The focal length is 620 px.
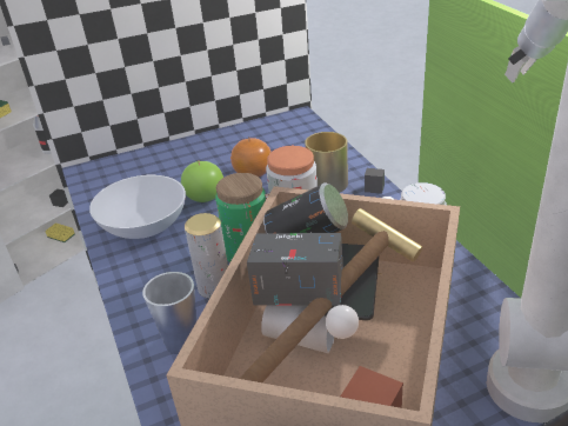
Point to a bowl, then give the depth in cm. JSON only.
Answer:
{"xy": [138, 206], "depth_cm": 120.2}

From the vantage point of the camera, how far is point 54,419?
1913 mm

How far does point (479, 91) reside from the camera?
1449 millimetres

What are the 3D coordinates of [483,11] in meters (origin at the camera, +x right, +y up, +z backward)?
(0.441, 0.445, -1.356)

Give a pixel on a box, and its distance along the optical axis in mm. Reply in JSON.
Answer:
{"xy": [295, 268], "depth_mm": 807}

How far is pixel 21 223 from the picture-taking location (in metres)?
2.416

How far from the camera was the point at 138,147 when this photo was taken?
1407 millimetres

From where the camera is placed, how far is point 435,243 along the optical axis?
97.4 cm

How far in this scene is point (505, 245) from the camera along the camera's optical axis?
1523 mm

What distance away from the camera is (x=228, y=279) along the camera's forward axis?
2.764 feet

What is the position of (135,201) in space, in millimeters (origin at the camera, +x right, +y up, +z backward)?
(-280, 21, -1203)

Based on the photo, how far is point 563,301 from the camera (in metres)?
0.666

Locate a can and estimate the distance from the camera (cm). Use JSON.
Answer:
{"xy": [206, 251], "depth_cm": 92.9}

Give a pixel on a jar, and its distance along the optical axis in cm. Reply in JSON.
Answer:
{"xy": [238, 207], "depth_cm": 97.0}
